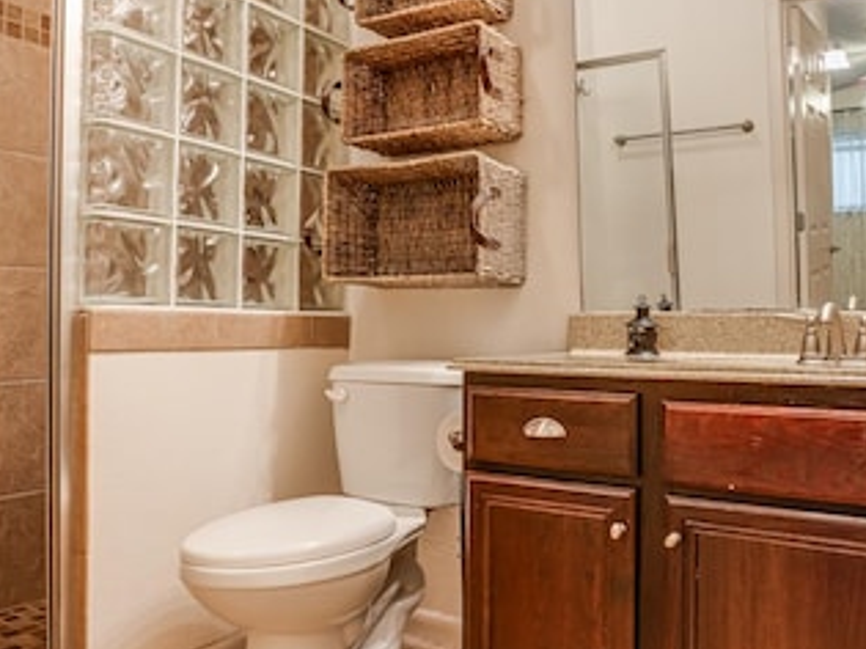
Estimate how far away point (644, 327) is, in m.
1.884
